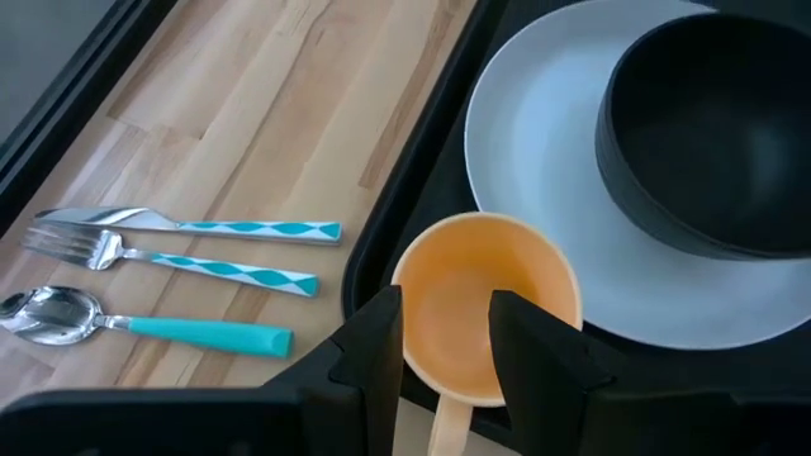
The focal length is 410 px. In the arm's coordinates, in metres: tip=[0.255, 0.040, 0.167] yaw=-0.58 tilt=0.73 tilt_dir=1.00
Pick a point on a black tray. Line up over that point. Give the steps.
Black tray: at (769, 362)
Spot straight below the gripper: (429, 357)
Offset right in the image ≈ 0.213 m
Offset up in the image ≈ -0.005 m
Image right, in the arm's axes = (cos(yaw), sin(yaw)) = (cos(-0.58), sin(-0.58)) = (0.836, -0.548)
Image up, in the arm's axes = (-sin(yaw), cos(yaw)) = (0.548, 0.836)
Move = offset right · image right + offset up · image up = 0.213 · (0.836, -0.548) + (-0.005) · (0.548, 0.836) = (0.175, -0.121) m
New position = tip + move = (0.255, 0.040) + (0.175, -0.121) = (0.430, -0.081) m
Distance to move = √(0.175² + (-0.121)²) = 0.213 m
Already lined up (within 0.02 m)? 0.213 ≥ 0.02, so no
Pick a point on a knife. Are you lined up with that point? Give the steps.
Knife: at (122, 217)
Spot straight below the gripper: (429, 357)
Offset right in the image ≈ -0.224 m
Offset up in the image ≈ 0.099 m
Image right, in the arm's axes = (cos(yaw), sin(yaw)) = (cos(-0.58), sin(-0.58)) = (0.836, -0.548)
Image up, in the arm's axes = (-sin(yaw), cos(yaw)) = (0.548, 0.836)
Move = offset right · image right + offset up · image up = -0.224 · (0.836, -0.548) + 0.099 · (0.548, 0.836) = (-0.133, 0.206) m
New position = tip + move = (0.255, 0.040) + (-0.133, 0.206) = (0.122, 0.246) m
Distance to move = √((-0.133)² + 0.206²) = 0.245 m
Lined up (within 0.02 m)? 0.245 ≥ 0.02, so no
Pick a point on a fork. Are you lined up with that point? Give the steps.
Fork: at (85, 246)
Spot straight below the gripper: (429, 357)
Offset right in the image ≈ -0.245 m
Offset up in the image ≈ 0.077 m
Image right, in the arm's axes = (cos(yaw), sin(yaw)) = (cos(-0.58), sin(-0.58)) = (0.836, -0.548)
Image up, in the arm's axes = (-sin(yaw), cos(yaw)) = (0.548, 0.836)
Move = offset right · image right + offset up · image up = -0.245 · (0.836, -0.548) + 0.077 · (0.548, 0.836) = (-0.163, 0.199) m
New position = tip + move = (0.255, 0.040) + (-0.163, 0.199) = (0.092, 0.239) m
Distance to move = √((-0.163)² + 0.199²) = 0.257 m
Lined up (within 0.02 m)? 0.257 ≥ 0.02, so no
